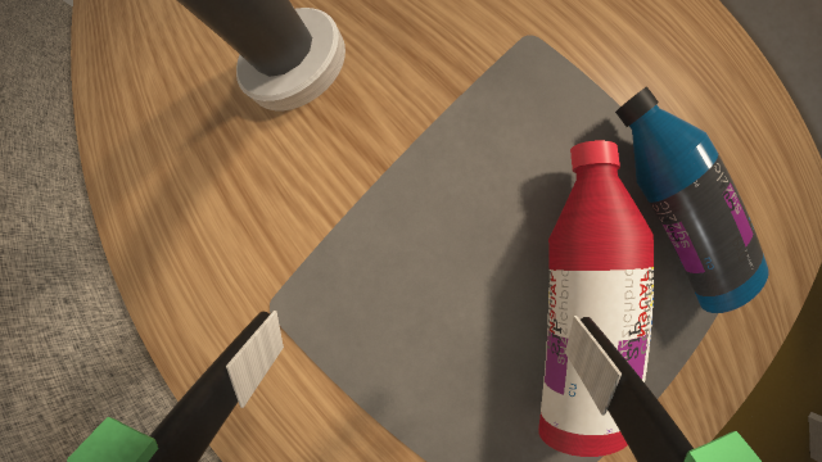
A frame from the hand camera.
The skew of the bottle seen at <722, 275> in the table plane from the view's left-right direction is 55 deg.
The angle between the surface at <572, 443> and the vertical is 51 deg.
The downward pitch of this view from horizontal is 83 deg.
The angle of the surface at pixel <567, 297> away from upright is 28 deg.
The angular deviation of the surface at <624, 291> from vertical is 86 deg.
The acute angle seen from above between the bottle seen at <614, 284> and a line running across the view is 90 deg.
